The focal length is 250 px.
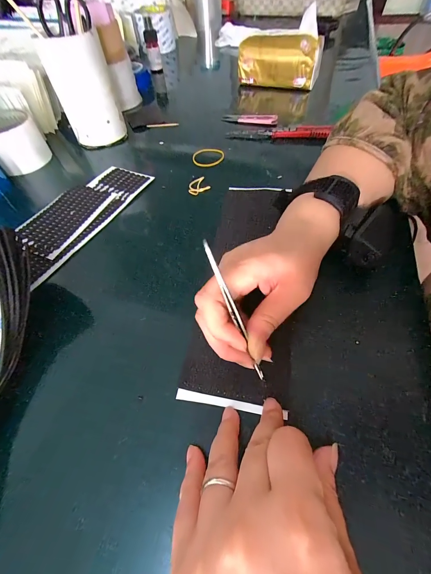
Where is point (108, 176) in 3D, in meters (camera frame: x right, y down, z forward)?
(-0.158, -0.164, 0.375)

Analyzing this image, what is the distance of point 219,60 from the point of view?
70.6 centimetres

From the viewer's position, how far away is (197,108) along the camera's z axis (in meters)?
0.852

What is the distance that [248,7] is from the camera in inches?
30.16

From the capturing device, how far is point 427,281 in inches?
9.52

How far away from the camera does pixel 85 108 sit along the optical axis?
38.4 cm

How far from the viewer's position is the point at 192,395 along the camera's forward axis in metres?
0.199

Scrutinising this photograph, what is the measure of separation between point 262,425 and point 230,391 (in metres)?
0.047

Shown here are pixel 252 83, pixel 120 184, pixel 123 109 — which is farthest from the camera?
pixel 252 83

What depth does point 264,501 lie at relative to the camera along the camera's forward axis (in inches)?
3.93

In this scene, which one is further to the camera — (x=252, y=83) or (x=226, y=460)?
(x=252, y=83)

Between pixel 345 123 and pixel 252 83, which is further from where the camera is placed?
pixel 252 83

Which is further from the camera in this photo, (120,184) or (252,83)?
(252,83)

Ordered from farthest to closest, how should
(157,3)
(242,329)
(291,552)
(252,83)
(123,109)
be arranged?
1. (157,3)
2. (252,83)
3. (123,109)
4. (242,329)
5. (291,552)

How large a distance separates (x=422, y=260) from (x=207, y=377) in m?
0.403

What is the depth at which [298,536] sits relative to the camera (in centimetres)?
8.6

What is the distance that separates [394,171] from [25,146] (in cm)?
48.9

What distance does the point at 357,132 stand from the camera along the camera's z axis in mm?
251

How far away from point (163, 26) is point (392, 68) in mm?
806

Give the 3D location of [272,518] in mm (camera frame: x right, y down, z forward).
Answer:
(21, 85, 92)

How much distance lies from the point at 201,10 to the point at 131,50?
32.2cm

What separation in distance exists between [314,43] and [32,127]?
50.5cm

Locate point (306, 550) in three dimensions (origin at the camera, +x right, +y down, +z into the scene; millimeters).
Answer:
(30, 88, 84)
